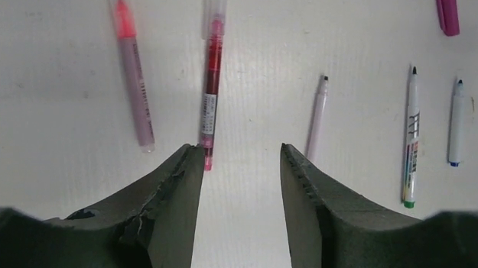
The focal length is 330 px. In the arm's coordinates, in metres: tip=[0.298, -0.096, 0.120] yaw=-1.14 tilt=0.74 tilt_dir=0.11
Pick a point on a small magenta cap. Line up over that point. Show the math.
Small magenta cap: at (447, 7)
Spot straight below the gripper: (205, 107)
Error right in the image ≈ 0.219 m
Error up in the image ≈ 0.080 m
Image right, in the arm's axes = (cos(yaw), sin(yaw)) = (cos(-1.14), sin(-1.14)) = (0.418, -0.909)
Image up, in the arm's axes = (-sin(yaw), cos(yaw)) = (0.909, 0.418)
Move = error right · image right + error up · image up = 0.219 · (0.418, -0.909) + 0.080 · (0.909, 0.418) = (0.164, -0.166) m
Goal = tip + move = (0.298, -0.096) + (0.164, -0.166) = (0.462, -0.262) m
Distance to move = √(0.164² + (-0.166)²) = 0.233 m
Lined up before the move (within 0.02 m)? 0.233 ≥ 0.02, so no
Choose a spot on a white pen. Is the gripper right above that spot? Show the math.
White pen: at (459, 95)
Spot straight below the gripper: (205, 107)
Error right in the image ≈ 0.253 m
Error up in the image ≈ -0.003 m
Image right, in the arm's axes = (cos(yaw), sin(yaw)) = (cos(-1.14), sin(-1.14)) = (0.418, -0.909)
Image up, in the arm's axes = (-sin(yaw), cos(yaw)) = (0.909, 0.418)
Move = error right · image right + error up · image up = 0.253 · (0.418, -0.909) + (-0.003) · (0.909, 0.418) = (0.103, -0.231) m
Goal = tip + move = (0.298, -0.096) + (0.103, -0.231) = (0.401, -0.327) m
Distance to move = √(0.103² + (-0.231)²) = 0.253 m
Lined up (within 0.02 m)? 0.253 ≥ 0.02, so no
